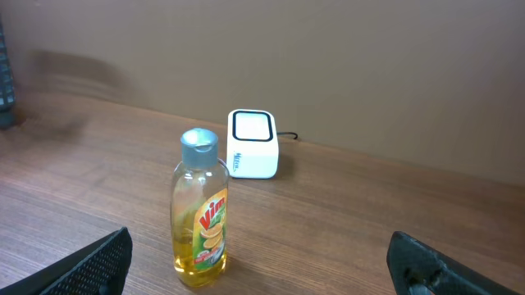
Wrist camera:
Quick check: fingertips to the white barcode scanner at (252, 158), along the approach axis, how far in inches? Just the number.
13.1
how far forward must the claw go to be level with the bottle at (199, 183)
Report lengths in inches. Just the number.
4.8
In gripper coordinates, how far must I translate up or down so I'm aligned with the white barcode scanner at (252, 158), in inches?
down 5.3
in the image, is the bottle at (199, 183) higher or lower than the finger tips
higher
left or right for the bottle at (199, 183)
left
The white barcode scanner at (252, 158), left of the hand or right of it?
left
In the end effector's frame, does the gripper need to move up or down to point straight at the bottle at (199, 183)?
down
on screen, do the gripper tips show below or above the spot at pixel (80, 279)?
above
